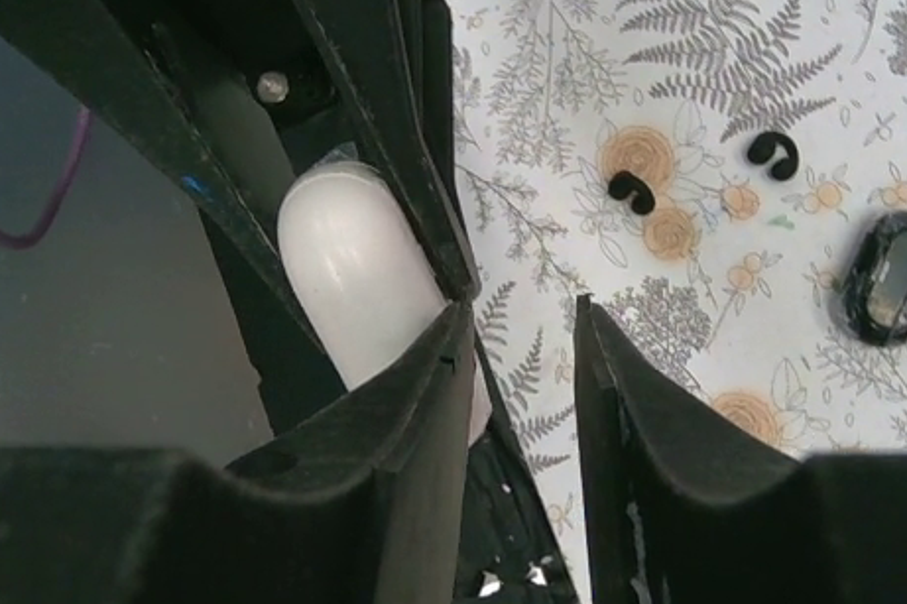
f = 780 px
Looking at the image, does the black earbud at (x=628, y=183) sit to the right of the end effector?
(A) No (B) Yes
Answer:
B
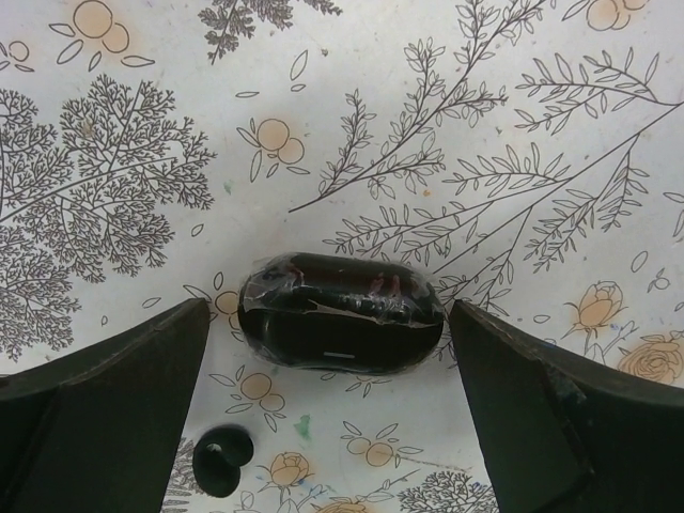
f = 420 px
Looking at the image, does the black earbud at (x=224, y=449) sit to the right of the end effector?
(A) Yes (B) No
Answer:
B
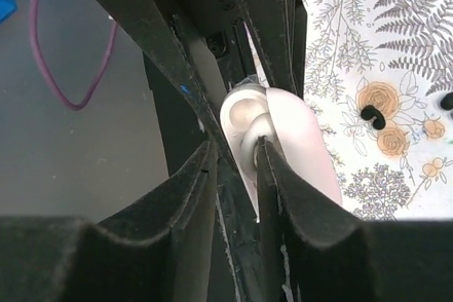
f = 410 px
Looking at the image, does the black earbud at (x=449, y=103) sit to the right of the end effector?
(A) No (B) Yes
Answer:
B
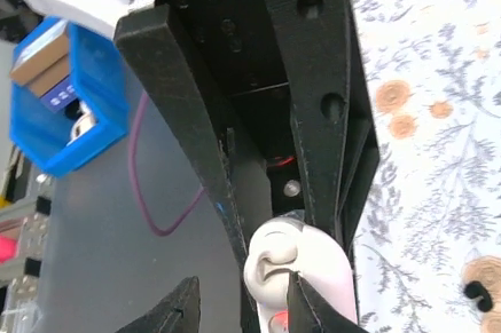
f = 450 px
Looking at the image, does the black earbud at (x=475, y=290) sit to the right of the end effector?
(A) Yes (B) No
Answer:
A
